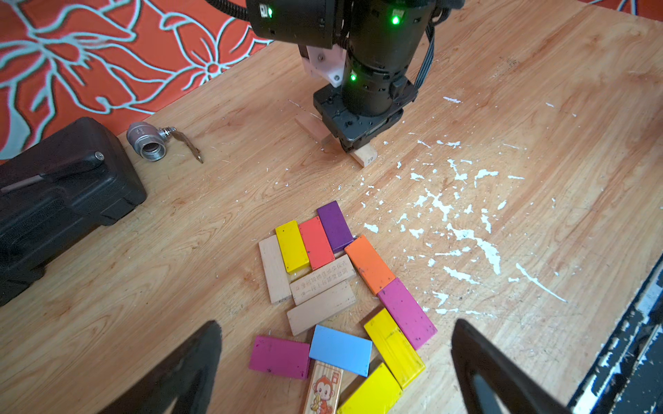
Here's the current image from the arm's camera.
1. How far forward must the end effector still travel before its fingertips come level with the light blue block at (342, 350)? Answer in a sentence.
Only counting the approach direction, the light blue block at (342, 350) is forward of the fingertip plane by 8.2 centimeters.
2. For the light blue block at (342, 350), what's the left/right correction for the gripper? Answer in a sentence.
The side-to-side move that centers the gripper on the light blue block at (342, 350) is 0.6 centimeters right.
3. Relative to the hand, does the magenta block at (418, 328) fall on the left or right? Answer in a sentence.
To reach the magenta block at (418, 328), the hand has to go right.
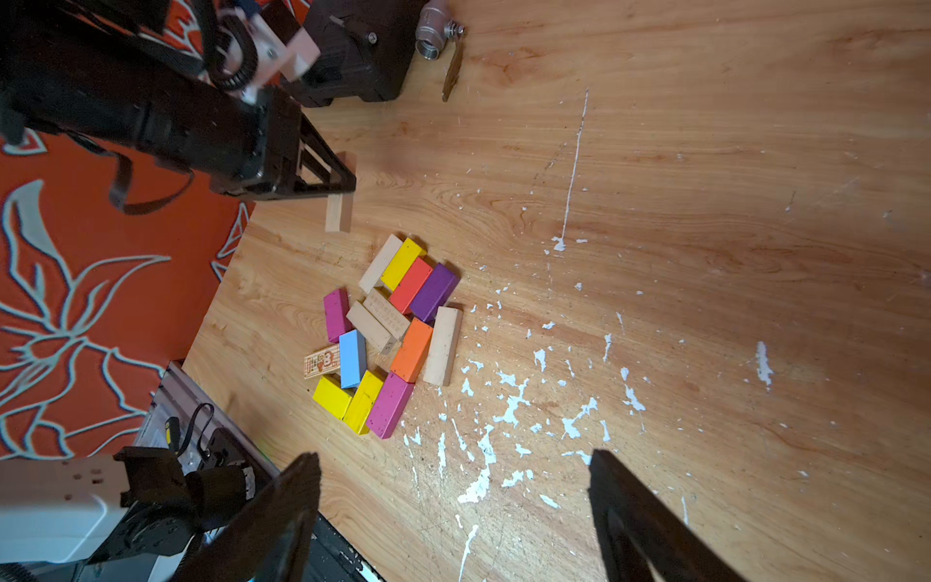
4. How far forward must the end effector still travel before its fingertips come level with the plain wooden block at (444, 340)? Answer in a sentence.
Only counting the approach direction, the plain wooden block at (444, 340) is forward of the fingertip plane by 21.8 centimeters.
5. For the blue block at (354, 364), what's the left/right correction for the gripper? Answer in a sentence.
The side-to-side move that centers the gripper on the blue block at (354, 364) is 12.2 centimeters left.
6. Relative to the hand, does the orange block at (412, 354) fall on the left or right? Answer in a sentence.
To reach the orange block at (412, 354), the hand has to go left.
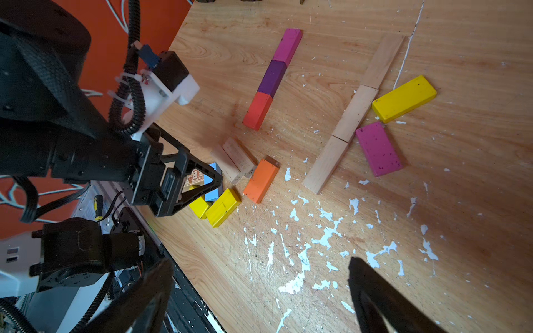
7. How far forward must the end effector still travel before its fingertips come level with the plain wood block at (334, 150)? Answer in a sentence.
Only counting the approach direction, the plain wood block at (334, 150) is forward of the fingertip plane by 16.9 centimeters.
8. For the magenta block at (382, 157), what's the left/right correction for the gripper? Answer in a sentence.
The side-to-side move that centers the gripper on the magenta block at (382, 157) is 14.4 centimeters right.
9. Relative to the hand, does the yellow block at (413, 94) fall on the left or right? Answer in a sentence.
To reach the yellow block at (413, 94), the hand has to go right.
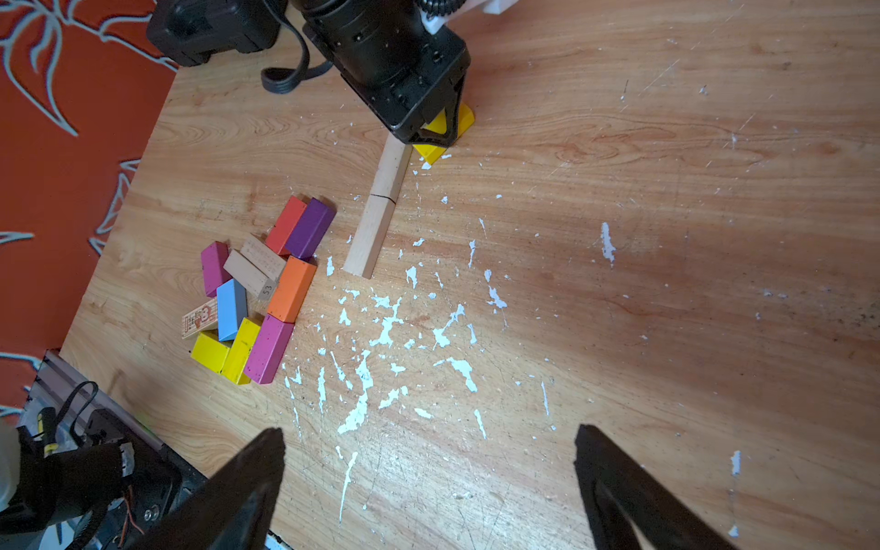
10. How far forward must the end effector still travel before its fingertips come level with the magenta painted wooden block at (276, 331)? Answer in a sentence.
Only counting the approach direction, the magenta painted wooden block at (276, 331) is forward of the fingertip plane by 18.9 centimeters.
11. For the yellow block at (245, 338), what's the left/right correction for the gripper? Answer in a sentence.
The side-to-side move that centers the gripper on the yellow block at (245, 338) is 19.7 centimeters left.
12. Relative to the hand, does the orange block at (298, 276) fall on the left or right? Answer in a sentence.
To reach the orange block at (298, 276), the hand has to go left.
